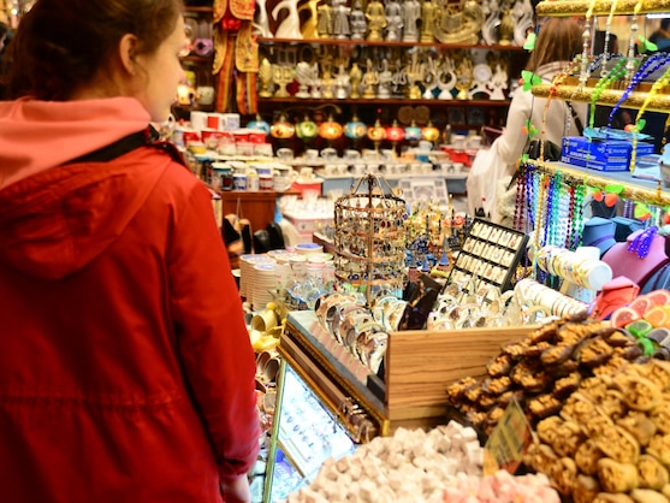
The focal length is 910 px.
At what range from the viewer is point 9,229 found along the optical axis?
1.46 m

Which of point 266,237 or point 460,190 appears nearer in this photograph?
point 266,237

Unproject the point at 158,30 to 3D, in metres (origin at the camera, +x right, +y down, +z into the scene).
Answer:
(-0.29, -0.36, 1.51)

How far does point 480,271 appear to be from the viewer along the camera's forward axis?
8.34 feet

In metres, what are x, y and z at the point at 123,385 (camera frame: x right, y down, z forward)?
(-0.35, 0.22, 1.52)

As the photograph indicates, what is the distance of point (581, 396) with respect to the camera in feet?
5.01

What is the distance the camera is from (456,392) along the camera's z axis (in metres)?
1.79

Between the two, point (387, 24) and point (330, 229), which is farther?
point (387, 24)

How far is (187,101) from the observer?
23.0ft

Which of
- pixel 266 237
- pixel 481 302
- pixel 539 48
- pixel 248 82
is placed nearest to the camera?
pixel 481 302

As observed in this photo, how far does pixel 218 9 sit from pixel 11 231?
5.66 metres

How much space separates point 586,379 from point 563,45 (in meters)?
2.57

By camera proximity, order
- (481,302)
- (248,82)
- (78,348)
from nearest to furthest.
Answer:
(78,348) < (481,302) < (248,82)

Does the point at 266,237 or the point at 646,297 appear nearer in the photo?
the point at 646,297

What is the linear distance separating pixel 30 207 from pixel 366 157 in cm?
629

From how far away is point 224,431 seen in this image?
161cm

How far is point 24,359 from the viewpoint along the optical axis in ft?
4.97

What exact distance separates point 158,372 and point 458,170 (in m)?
6.21

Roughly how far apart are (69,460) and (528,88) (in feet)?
5.91

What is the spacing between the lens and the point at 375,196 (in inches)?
110

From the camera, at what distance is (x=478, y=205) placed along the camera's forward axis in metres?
5.55

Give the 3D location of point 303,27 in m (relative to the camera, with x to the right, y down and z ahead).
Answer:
(-0.25, -1.82, 7.43)

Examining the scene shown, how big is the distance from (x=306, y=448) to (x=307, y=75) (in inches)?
212
